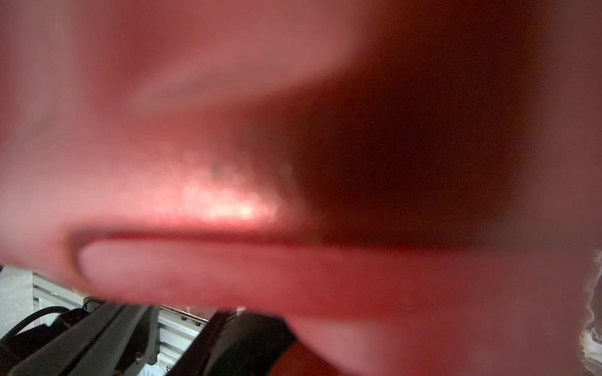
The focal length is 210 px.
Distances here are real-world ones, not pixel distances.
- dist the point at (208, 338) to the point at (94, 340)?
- 11.4 centimeters or so.
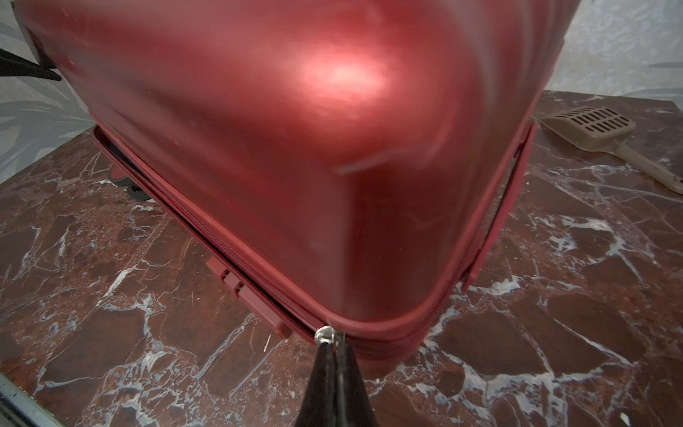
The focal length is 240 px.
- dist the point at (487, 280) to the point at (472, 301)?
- 3.2 centimeters or so.
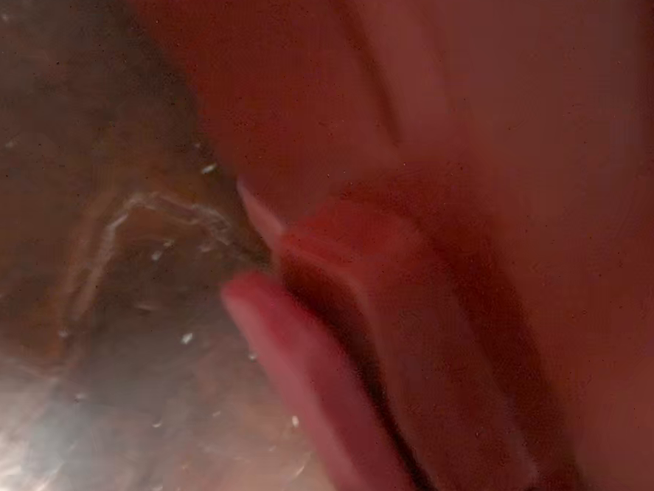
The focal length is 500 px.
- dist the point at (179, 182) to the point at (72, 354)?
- 4.4 centimeters or so.
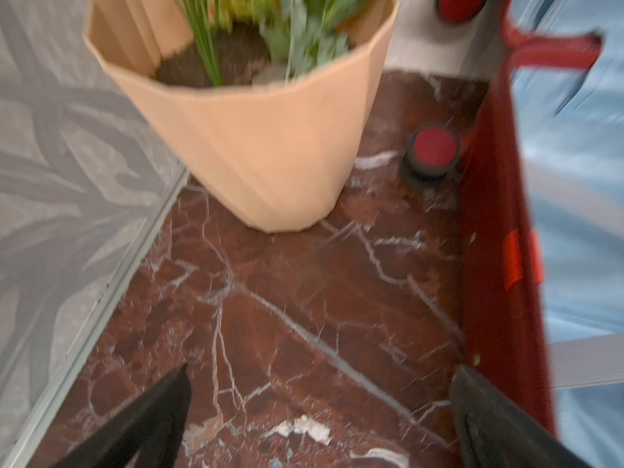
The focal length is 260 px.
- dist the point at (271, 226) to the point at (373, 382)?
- 17.1 centimeters or so.
